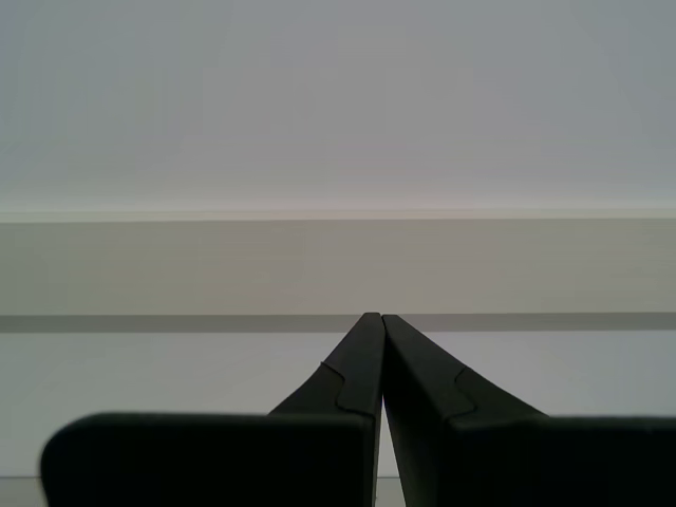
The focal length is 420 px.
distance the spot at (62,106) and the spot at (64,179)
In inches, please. 2.4 inches
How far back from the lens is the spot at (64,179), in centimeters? 35.0 centimeters
